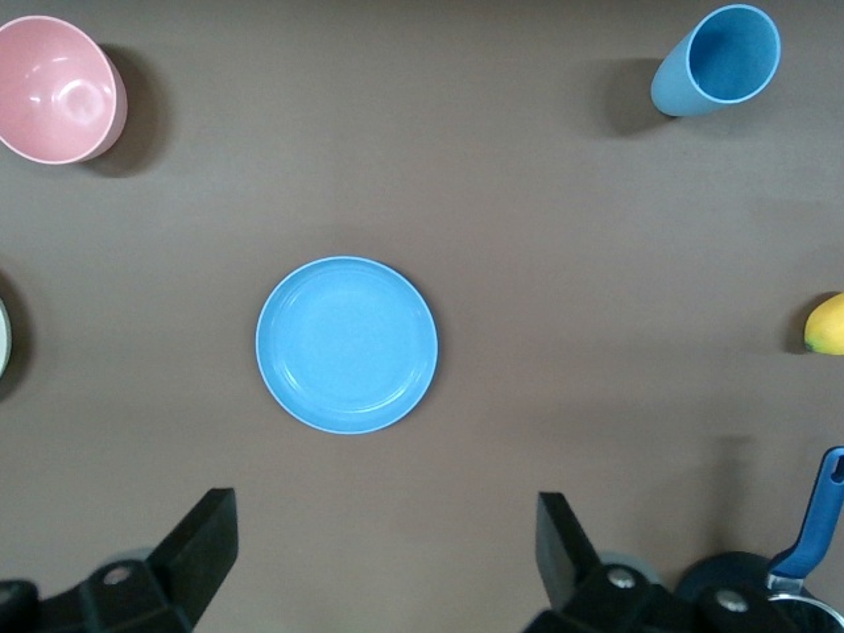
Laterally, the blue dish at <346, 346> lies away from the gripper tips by 7.4 cm to the left.
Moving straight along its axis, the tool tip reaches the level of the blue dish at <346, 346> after 41.0 cm.
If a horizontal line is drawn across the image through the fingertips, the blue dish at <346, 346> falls above it.
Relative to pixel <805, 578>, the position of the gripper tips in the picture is higher.
